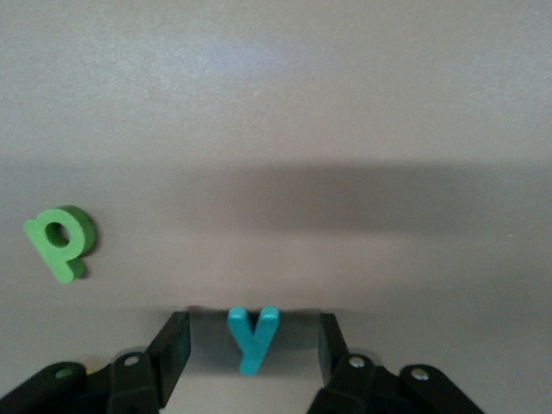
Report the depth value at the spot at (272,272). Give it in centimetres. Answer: The spot at (272,272) sits about 15.3 centimetres away.
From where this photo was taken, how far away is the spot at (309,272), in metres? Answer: That's 0.152 metres.
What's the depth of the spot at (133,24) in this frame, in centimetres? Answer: Close to 13.2 centimetres.
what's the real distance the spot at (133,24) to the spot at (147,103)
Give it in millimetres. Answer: roughly 30 millimetres
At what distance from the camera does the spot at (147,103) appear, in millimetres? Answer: The spot at (147,103) sits about 138 millimetres away.
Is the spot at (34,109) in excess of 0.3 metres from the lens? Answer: no
